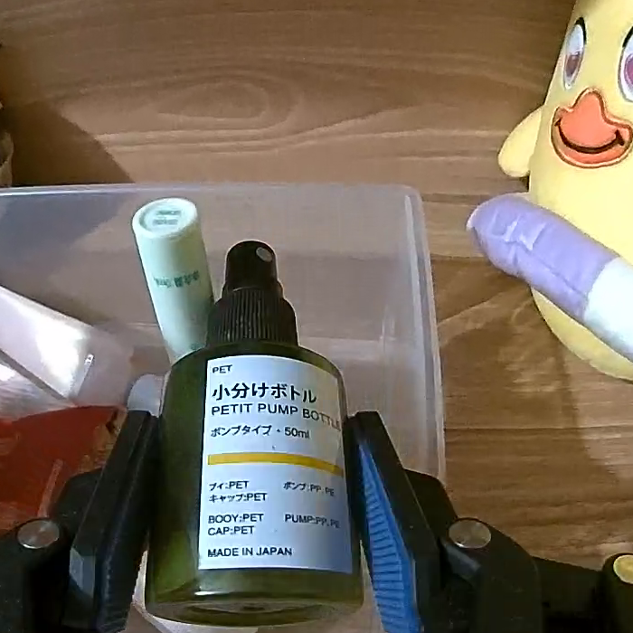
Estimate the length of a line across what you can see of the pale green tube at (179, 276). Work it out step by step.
Physical size ≈ 1.5 cm
Edges: (148, 285), (208, 269)
Apparent size = sqrt((208 - 148)^2 + (285 - 269)^2) = 62 px
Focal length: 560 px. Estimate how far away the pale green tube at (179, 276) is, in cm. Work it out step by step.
Distance = focal length * physical size / apparent size = 560 * 1.5 / 62 = 13.5 cm
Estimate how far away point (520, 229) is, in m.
0.171
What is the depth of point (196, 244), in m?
0.126
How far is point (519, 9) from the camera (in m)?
0.227
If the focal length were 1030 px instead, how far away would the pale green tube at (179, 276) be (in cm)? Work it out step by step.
Distance = focal length * physical size / apparent size = 1030 * 1.5 / 62 = 24.9 cm
